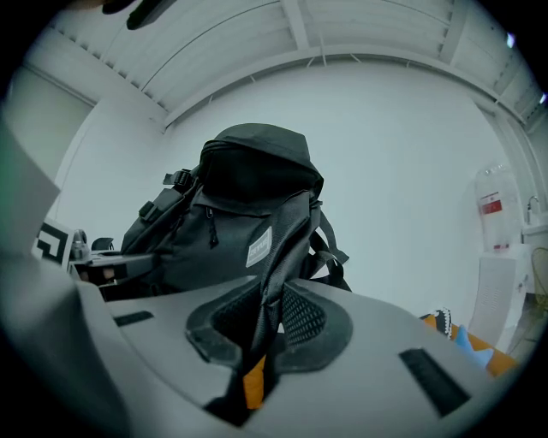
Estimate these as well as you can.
Euclidean the spot at pixel 191,118–the spot at pixel 369,292 (mm): 2235
viewer distance to the spot at pixel 341,188 (mm): 566
camera range to the spot at pixel 351,219 (mm): 526
the spot at pixel 373,258 depth (mm): 462
the spot at pixel 191,118 depth from viewpoint (mm): 1208
farther item, the spot at pixel 222,145 vs the spot at pixel 382,298: spot at pixel 382,298
